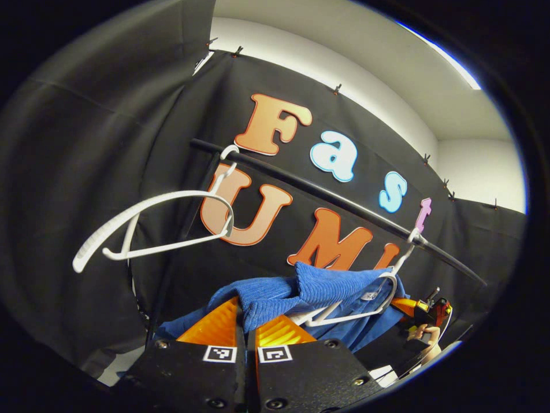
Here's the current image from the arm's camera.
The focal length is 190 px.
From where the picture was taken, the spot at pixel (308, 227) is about 72.6 cm away.
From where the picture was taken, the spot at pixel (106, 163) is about 36.9 cm away.
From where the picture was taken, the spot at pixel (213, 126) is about 62.4 cm away.
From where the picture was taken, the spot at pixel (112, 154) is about 38.0 cm away.
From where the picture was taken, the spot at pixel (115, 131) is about 34.3 cm away.
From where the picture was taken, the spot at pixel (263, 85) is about 63.9 cm away.
